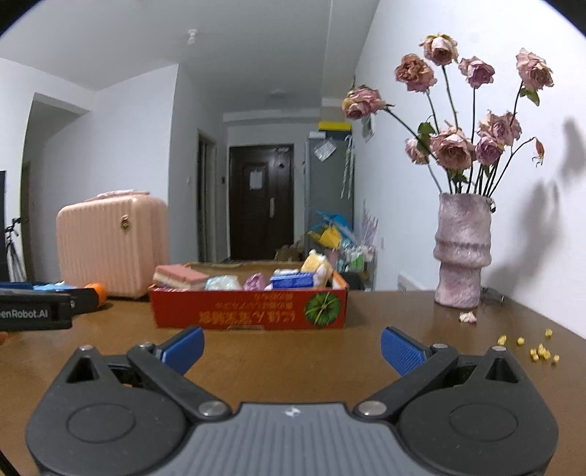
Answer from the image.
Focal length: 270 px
Q: Camera distance of pixel 113,231?
A: 51.0 cm
Q: how far away is the red cardboard box near 249,309 from the camera in this shot
A: 42.2 cm
Q: What is the distance between the yellow sponge near 316,264 and the blue pack near 292,280, measured point to point?
A: 7.8 cm
Q: How far does the pink ribbed case near 112,245 lie from the point of view of this shot?
A: 51.6 cm
Q: Estimate the distance between the camera and the blue pack near 292,280.
A: 45.6 cm
